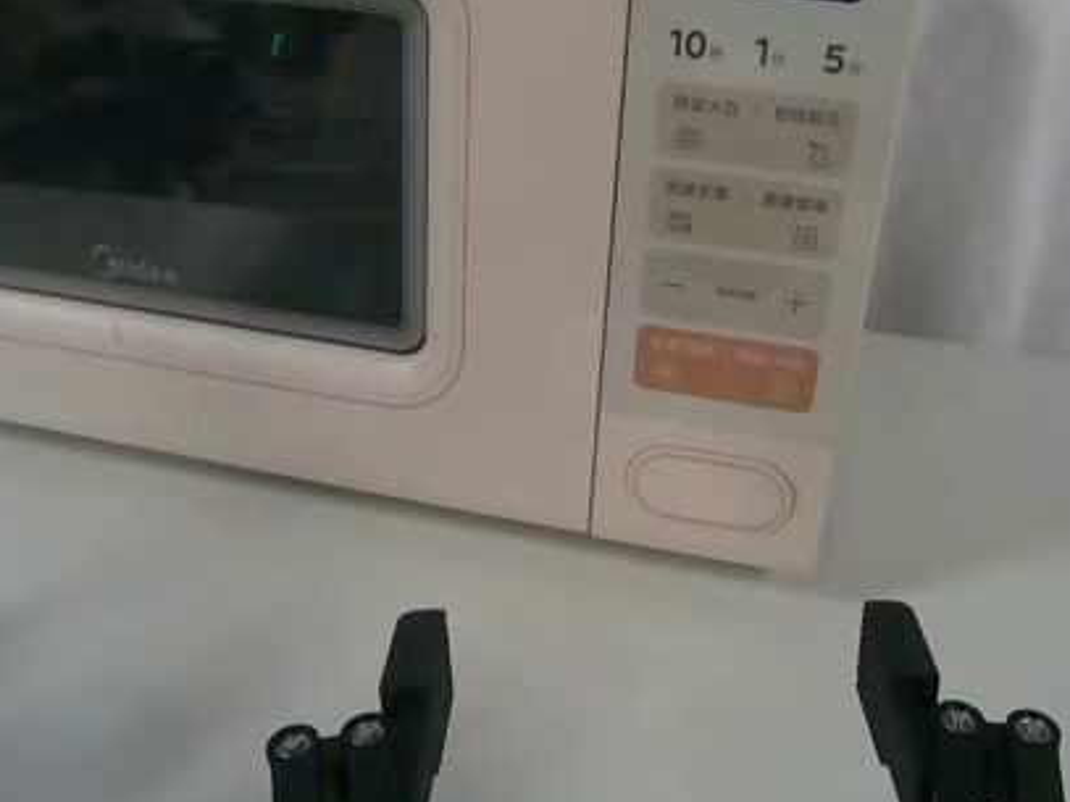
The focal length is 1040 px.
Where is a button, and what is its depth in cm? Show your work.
Pixel: (692, 485)
Endpoints: (630, 476), (791, 502)
Apparent size = √((791 − 630)² + (502 − 476)²) = 163 px
True size ≈ 5.5 cm
Depth = focal length × true size / apparent size = 1040 × 5.5 / 163 = 35.1 cm
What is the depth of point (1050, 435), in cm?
49.1
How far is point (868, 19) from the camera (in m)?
0.290
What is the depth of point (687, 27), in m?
0.300
